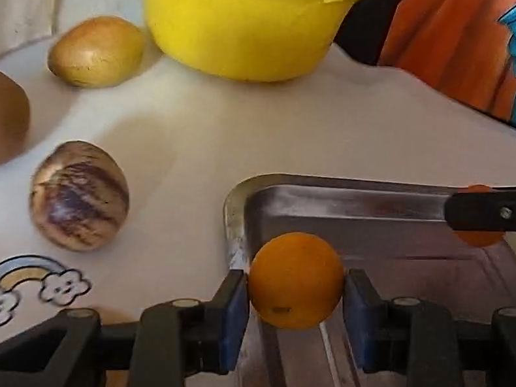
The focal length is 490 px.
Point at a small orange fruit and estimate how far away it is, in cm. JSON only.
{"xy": [296, 280], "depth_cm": 15.3}
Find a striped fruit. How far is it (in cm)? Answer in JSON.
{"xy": [80, 194], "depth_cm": 18.8}
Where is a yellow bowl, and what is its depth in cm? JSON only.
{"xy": [244, 25], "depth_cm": 34.5}
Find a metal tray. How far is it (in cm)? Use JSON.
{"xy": [356, 199], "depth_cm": 29.0}
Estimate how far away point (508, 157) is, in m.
0.42
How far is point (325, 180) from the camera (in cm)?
29.1
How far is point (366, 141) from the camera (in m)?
0.38
